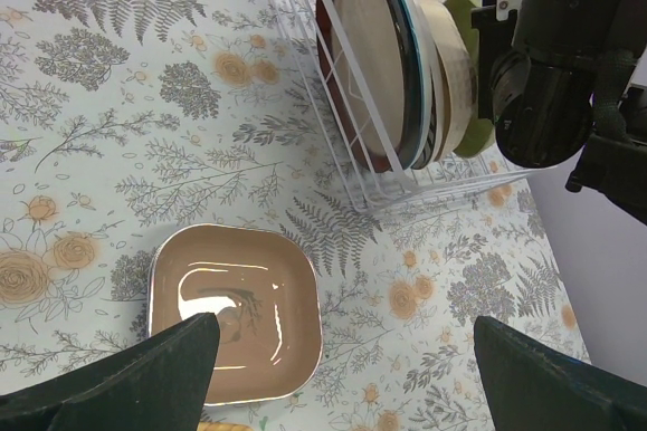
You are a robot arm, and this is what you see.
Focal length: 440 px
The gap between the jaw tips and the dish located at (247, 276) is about 268 mm.
